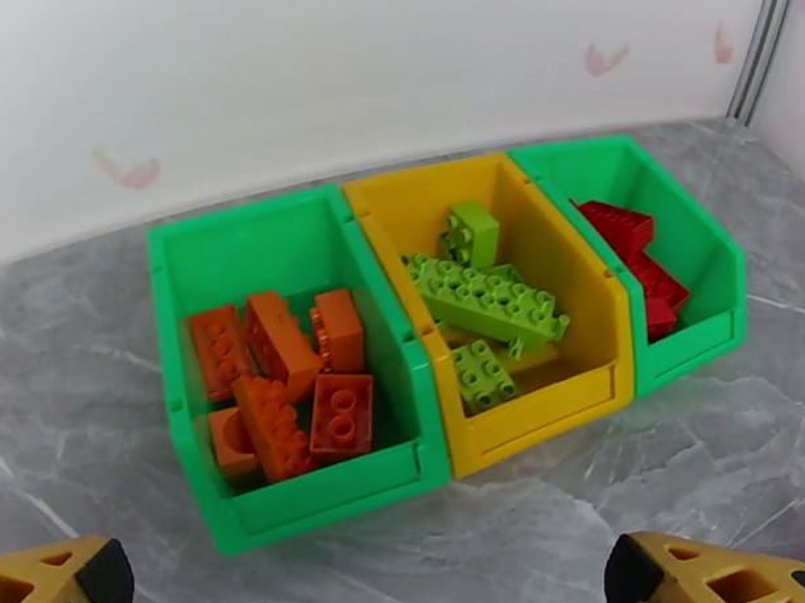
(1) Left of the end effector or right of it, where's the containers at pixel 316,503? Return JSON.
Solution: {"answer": "left"}
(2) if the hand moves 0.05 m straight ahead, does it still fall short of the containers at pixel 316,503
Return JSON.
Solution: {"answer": true}
